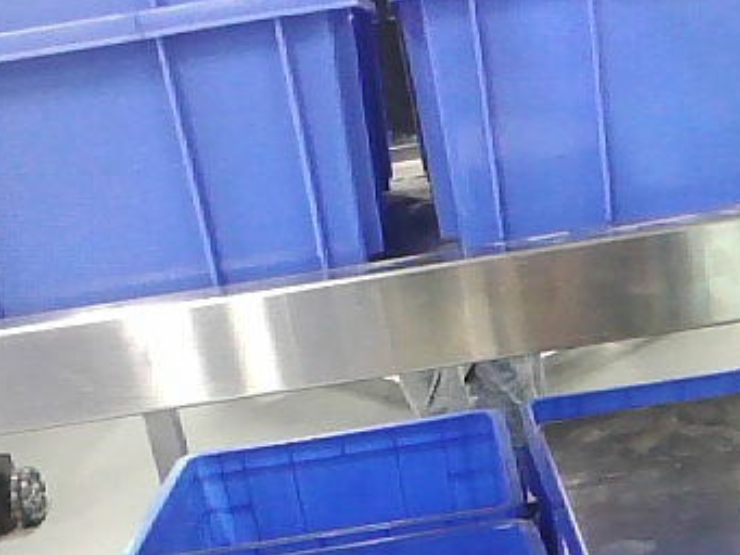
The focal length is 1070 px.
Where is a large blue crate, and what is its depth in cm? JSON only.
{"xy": [179, 148], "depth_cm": 61.1}
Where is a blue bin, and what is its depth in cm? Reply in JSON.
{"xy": [643, 74], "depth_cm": 62.0}
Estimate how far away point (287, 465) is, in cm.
136.5
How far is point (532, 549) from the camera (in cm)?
106.0
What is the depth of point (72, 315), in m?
0.613
